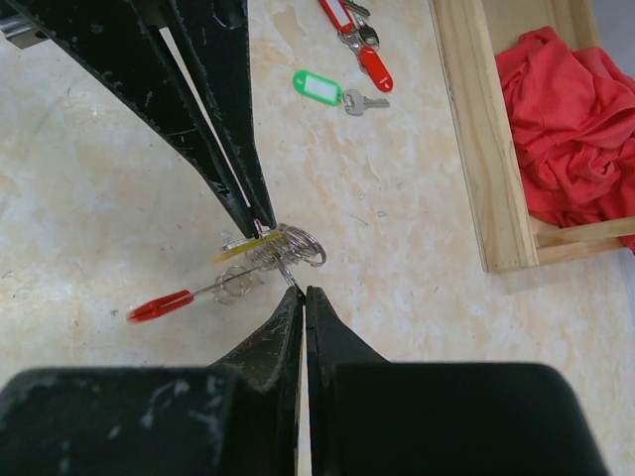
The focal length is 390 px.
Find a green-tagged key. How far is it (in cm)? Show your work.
Position in the image: (314, 86)
Opposite edges: (294, 78), (341, 97)
Size in the image = sqrt((341 - 294)^2 + (97 - 78)^2) = 51 px
Actual size: about 4.6 cm
Depth = focal length * actual size / size in the image = 390 * 4.6 / 51 = 35.2 cm
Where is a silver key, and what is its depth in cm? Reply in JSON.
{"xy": [355, 103], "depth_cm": 36.3}
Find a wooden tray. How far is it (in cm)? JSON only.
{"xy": [474, 29], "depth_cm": 38.6}
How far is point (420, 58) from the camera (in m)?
0.41
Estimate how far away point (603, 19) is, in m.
0.52
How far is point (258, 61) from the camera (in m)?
0.33
